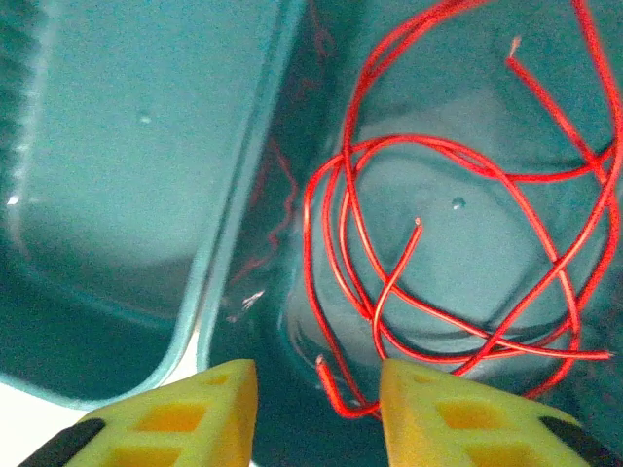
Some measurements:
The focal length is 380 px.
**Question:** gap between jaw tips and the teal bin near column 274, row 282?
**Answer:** Approximately 3.7 in

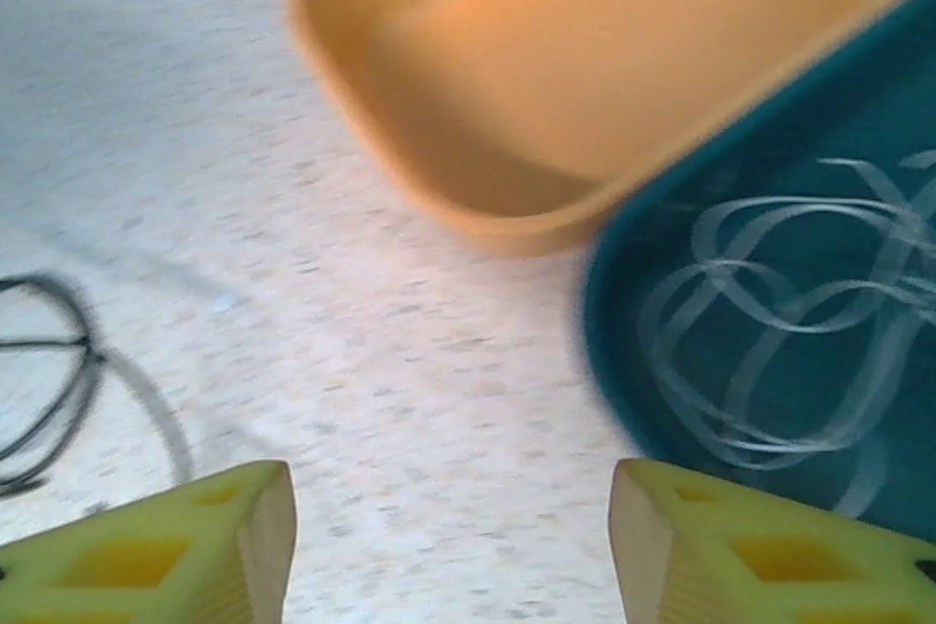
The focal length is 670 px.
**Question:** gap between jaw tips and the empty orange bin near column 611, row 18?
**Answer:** Approximately 10.3 in

